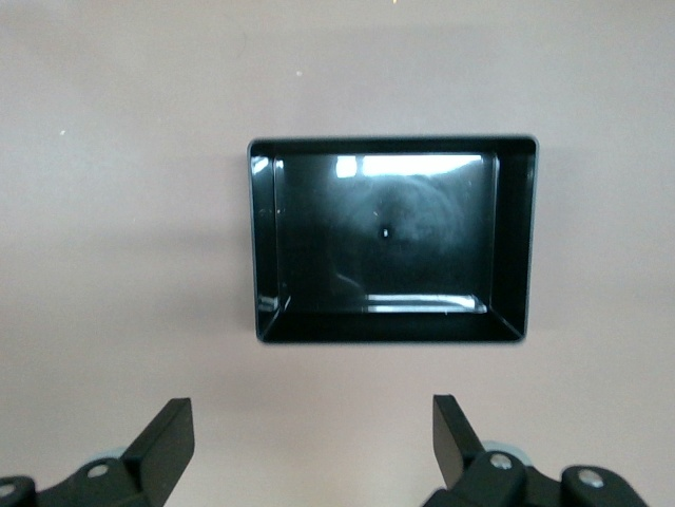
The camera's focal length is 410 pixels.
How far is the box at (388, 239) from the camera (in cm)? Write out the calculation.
True size ≈ 33.1 cm
Edges: (253, 240), (531, 238)
Size in pixels = √((531 - 253)² + (240 - 238)²) = 278 px
Distance = focal length · true size / size in pixels = 410 · 33.1 / 278 = 48.8 cm
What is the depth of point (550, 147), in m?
0.535
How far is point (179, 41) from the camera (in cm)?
53.0
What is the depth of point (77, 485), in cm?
9.8
